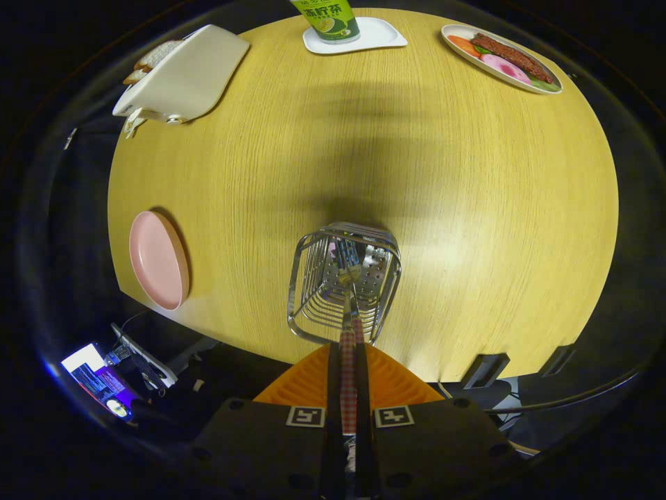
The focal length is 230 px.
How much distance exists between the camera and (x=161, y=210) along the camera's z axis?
0.343 meters

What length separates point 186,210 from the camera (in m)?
0.317

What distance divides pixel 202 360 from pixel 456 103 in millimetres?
1094

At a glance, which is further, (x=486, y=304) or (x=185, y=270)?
(x=185, y=270)

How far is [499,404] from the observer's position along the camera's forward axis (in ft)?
2.116

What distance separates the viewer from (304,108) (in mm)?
227

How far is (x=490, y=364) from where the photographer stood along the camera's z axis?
0.749 ft

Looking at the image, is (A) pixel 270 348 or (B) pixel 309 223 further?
(A) pixel 270 348

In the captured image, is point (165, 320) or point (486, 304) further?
point (165, 320)

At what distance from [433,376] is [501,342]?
0.381ft

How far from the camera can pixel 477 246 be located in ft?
0.680

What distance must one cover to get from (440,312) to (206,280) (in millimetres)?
351

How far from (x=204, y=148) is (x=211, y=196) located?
0.099 metres

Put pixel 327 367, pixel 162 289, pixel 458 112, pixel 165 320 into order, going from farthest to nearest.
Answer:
pixel 165 320
pixel 162 289
pixel 458 112
pixel 327 367

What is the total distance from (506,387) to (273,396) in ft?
3.954

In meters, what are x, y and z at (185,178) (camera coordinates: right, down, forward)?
(-0.250, -0.140, 0.307)

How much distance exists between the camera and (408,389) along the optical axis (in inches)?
3.11

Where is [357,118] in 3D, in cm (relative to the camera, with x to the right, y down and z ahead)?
(2.4, -16.7, 21.1)

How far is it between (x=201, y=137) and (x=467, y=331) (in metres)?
0.513

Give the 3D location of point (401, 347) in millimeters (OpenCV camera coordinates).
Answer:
(88, 146, 262)

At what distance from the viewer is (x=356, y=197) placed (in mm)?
233

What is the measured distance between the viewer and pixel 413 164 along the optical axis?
0.207 metres

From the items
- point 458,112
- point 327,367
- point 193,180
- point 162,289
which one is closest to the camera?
point 327,367
